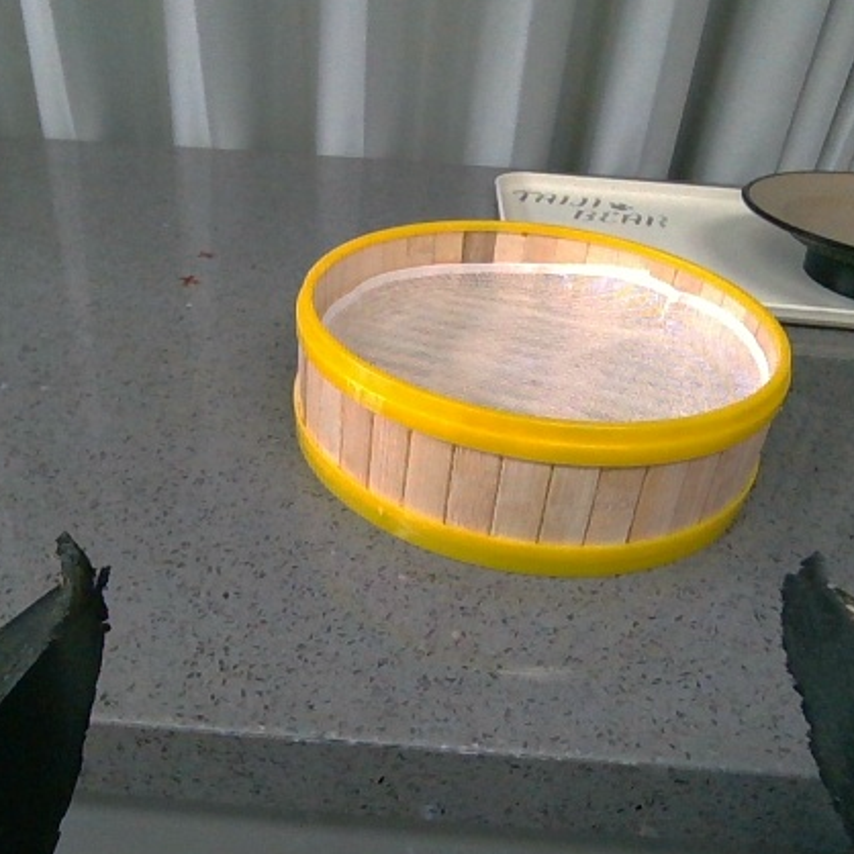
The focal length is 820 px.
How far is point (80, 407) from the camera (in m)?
0.400
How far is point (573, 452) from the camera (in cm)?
28.2
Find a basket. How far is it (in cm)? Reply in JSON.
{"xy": [542, 399], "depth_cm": 36.8}
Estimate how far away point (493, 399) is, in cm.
36.5
